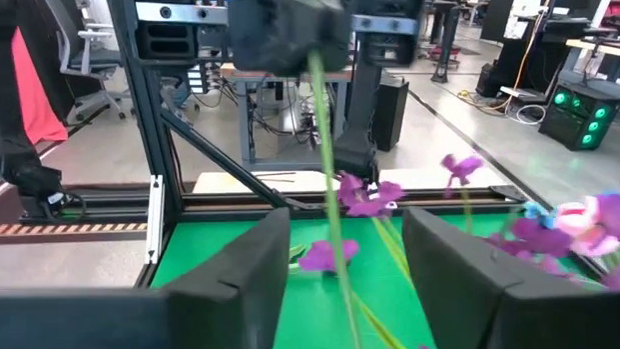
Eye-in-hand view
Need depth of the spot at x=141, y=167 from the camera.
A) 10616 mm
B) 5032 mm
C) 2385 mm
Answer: C
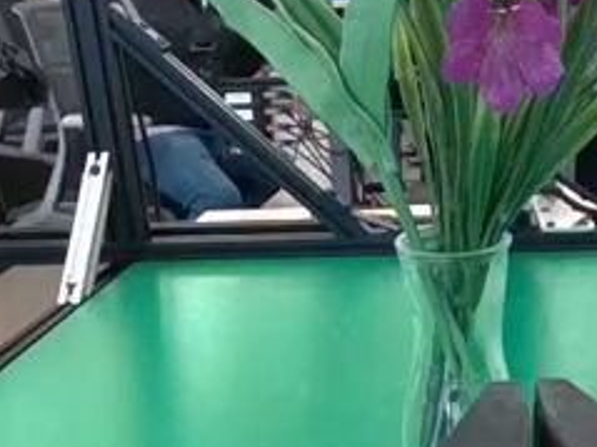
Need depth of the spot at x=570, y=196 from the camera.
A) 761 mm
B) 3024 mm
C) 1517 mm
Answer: A
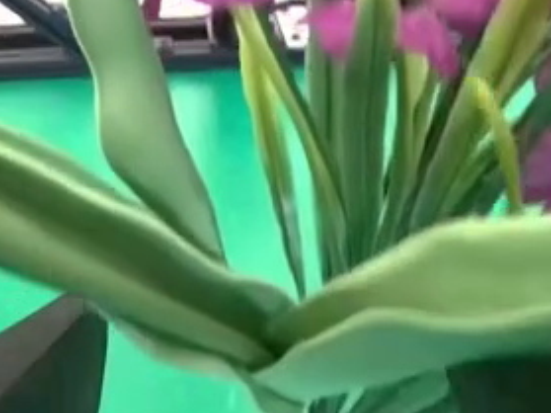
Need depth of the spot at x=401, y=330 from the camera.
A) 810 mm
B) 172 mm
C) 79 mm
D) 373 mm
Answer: C
